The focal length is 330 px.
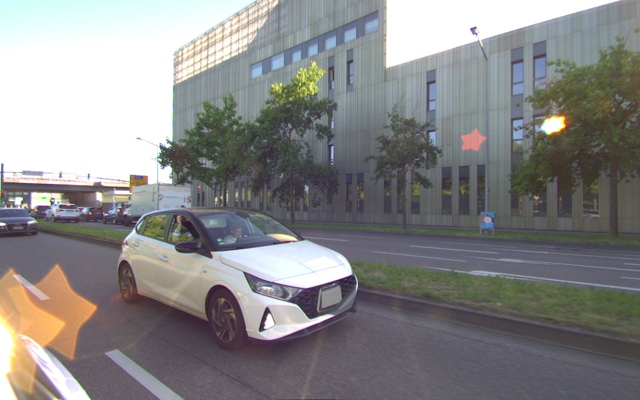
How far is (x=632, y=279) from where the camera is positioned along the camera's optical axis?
21.1 feet

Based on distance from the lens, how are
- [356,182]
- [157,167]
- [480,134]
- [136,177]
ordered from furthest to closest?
[136,177] → [157,167] → [356,182] → [480,134]

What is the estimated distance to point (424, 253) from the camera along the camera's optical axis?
33.8 feet

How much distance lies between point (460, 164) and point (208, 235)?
23.7m

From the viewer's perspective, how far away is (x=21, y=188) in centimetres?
7140

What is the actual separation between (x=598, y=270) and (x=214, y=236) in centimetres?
846

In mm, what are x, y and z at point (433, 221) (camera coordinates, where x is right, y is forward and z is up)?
(9527, 26739, -1769)

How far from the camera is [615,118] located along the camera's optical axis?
13.0 meters

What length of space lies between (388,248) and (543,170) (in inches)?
363

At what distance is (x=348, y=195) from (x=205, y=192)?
83.2 ft

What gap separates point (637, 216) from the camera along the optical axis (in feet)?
62.5

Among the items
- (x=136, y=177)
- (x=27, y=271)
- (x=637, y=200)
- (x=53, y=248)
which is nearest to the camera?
(x=27, y=271)

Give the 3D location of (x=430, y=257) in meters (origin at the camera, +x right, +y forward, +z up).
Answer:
(3.26, 9.37, -1.61)

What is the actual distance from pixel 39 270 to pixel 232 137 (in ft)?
79.1

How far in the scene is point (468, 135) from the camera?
25185mm

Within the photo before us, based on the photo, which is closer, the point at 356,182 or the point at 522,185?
the point at 522,185

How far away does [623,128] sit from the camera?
42.8ft

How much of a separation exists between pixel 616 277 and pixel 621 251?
7.69m

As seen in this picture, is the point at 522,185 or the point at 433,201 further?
the point at 433,201

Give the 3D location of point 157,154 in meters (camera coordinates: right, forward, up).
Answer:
(-18.73, 39.63, 5.15)

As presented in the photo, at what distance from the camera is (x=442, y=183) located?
26.4m

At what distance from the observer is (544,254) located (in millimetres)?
10478

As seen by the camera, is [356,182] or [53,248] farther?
[356,182]
